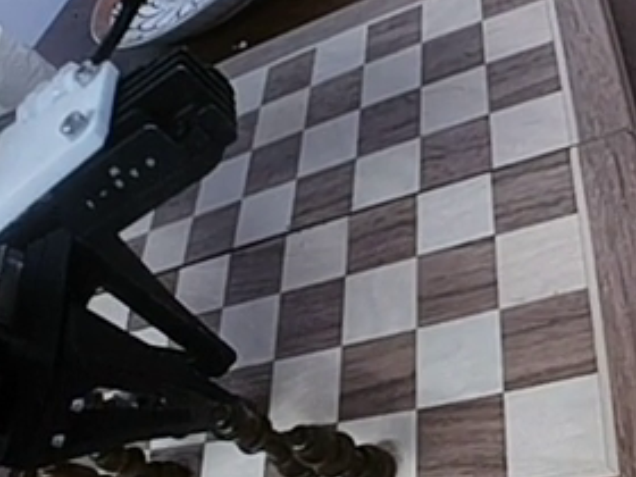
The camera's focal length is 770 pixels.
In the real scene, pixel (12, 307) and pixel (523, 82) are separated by 20.6 cm, point to point.
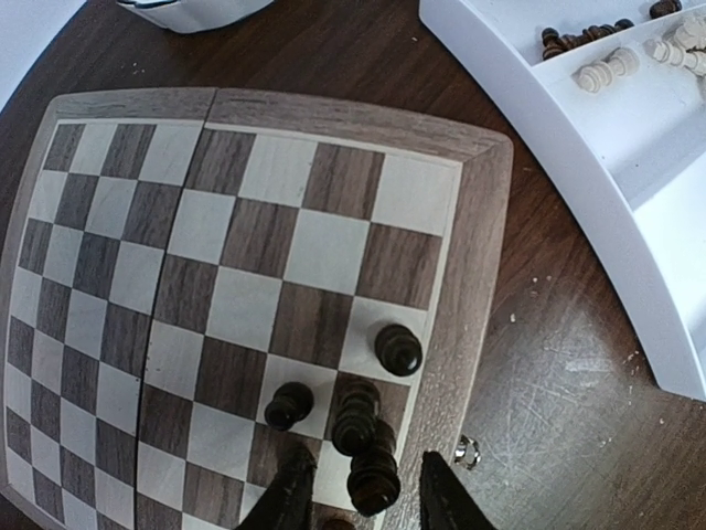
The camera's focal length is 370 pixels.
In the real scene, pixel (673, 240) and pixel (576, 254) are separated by 6.9 cm, point to point.
